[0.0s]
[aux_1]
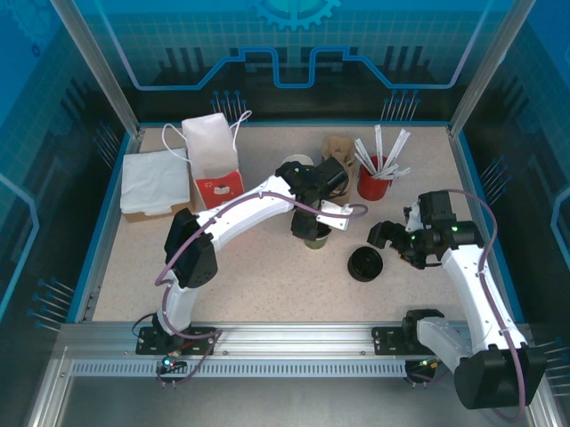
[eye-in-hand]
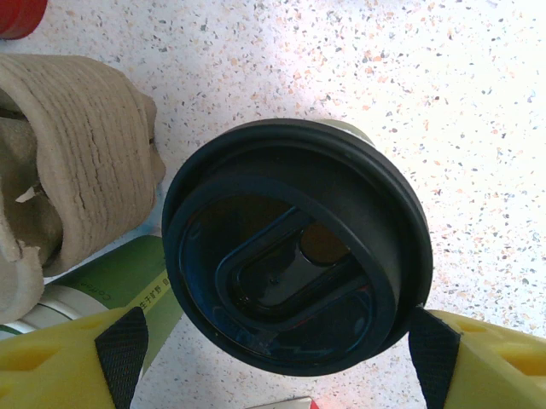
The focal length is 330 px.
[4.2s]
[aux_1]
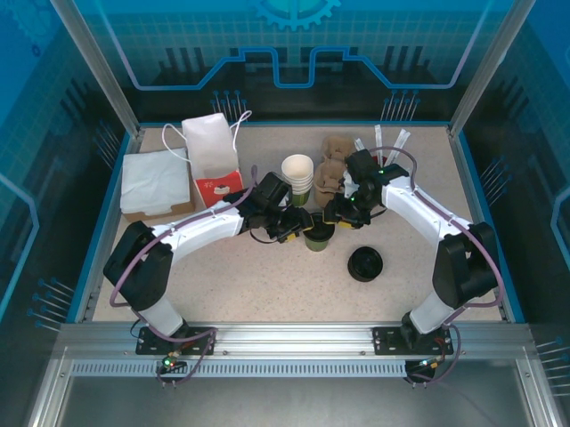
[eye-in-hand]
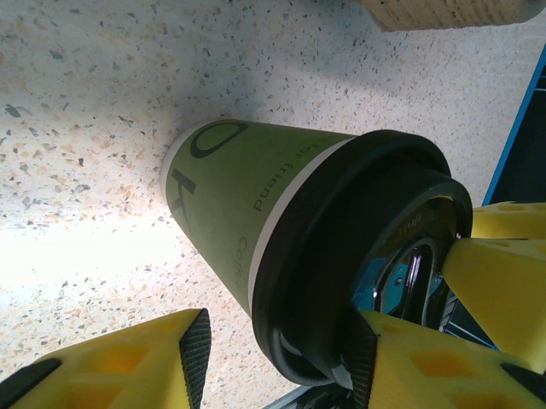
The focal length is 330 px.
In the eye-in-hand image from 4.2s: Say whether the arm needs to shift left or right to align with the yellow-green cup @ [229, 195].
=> Left, as far as I can tell.
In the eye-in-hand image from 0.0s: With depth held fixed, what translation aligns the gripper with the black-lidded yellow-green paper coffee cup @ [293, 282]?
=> Adjust 0.5 cm to the right and 0.6 cm up.
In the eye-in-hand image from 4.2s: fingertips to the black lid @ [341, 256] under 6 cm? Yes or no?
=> yes
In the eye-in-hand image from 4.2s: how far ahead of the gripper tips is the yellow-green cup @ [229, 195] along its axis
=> 3.2 cm more.
